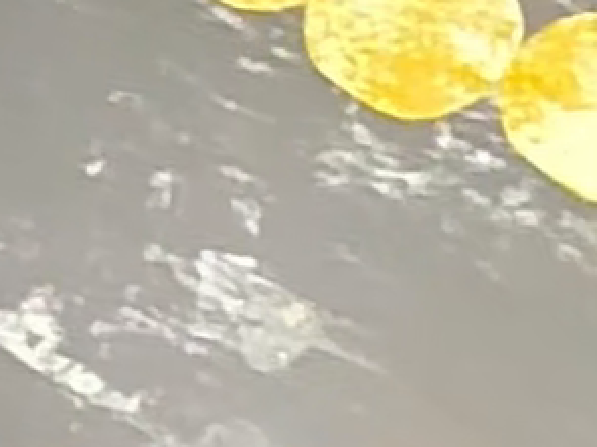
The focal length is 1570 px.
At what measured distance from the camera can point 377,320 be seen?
55.8 cm

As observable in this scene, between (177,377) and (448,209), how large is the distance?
119 mm

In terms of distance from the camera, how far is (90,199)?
1.903 feet

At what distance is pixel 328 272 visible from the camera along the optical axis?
22.39 inches

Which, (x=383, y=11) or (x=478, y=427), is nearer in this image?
(x=478, y=427)

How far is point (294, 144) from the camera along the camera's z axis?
59.5 cm

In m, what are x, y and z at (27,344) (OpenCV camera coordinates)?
(-0.095, 0.042, 0.548)

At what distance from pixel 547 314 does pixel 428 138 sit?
0.273ft

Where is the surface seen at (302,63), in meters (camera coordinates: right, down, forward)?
(0.002, -0.063, 0.612)

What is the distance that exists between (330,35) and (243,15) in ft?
0.118

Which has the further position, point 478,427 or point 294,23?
point 294,23

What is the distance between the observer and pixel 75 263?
566 mm

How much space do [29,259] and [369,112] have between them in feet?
0.464

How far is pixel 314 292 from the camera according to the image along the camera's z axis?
56.5 cm

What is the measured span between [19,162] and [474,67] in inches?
7.07

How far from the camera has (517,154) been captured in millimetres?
595

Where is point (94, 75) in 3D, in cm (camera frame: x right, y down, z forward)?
(-8.0, -5.8, 60.7)

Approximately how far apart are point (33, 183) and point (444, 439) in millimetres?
178

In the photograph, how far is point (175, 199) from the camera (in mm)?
581

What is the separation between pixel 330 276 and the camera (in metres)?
0.568
